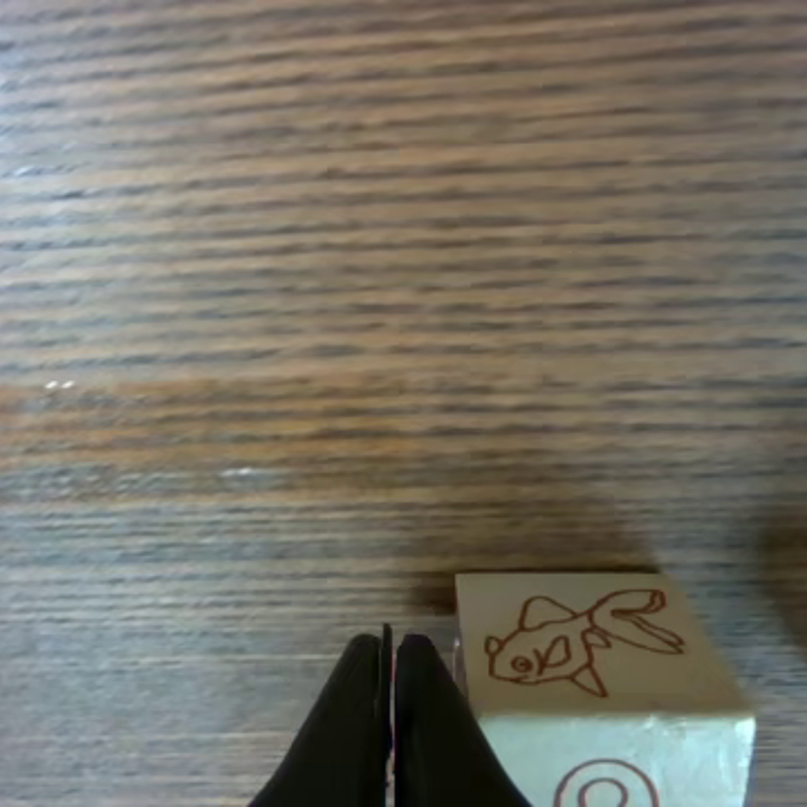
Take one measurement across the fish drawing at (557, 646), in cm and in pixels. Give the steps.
Physical span ≈ 2.4 cm
Edges: (487, 652), (679, 638)
Span in the image = √((679 - 487)² + (652 - 638)²) = 193 px
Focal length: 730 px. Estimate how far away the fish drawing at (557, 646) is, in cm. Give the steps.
Distance from the camera = focal length × physical span / span in the image = 730 × 2.4 / 193 = 9.1 cm
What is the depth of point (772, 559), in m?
0.102
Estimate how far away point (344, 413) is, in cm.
9.8
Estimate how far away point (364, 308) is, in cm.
9.4
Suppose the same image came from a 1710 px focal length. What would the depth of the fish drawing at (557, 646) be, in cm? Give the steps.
Distance from the camera = focal length × physical span / span in the image = 1710 × 2.4 / 193 = 21.3 cm
